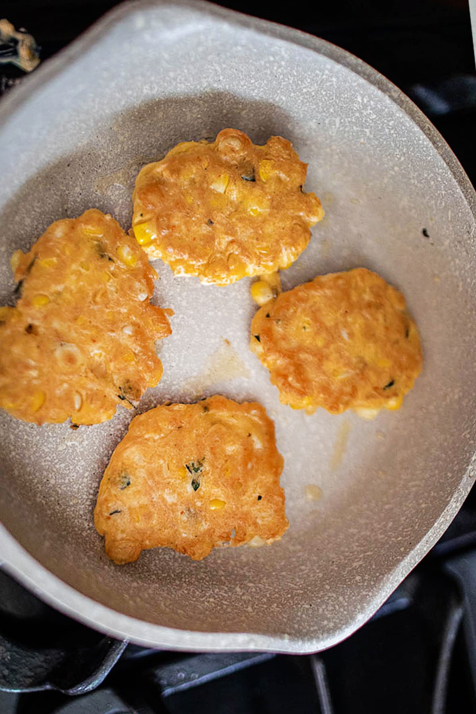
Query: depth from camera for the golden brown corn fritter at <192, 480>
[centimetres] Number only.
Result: 32.4
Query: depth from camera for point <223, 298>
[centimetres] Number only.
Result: 33.9
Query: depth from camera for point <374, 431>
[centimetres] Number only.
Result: 35.1
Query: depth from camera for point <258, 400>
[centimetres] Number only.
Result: 34.3
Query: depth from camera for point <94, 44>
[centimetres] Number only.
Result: 26.7
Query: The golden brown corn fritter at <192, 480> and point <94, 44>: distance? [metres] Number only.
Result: 0.173
